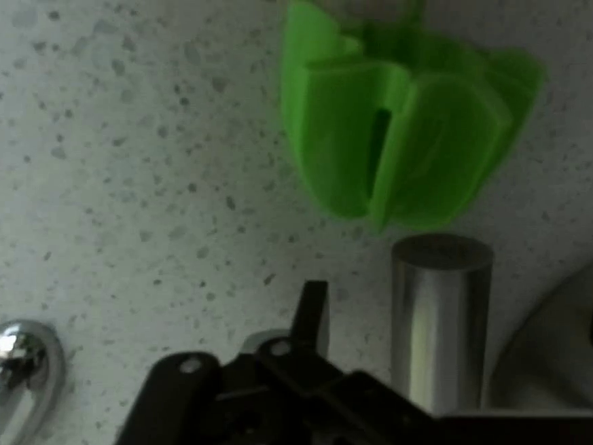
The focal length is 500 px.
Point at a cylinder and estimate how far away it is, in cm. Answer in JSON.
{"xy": [443, 262], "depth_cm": 14.9}
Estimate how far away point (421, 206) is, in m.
0.12
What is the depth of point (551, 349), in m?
0.18
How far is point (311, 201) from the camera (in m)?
0.15
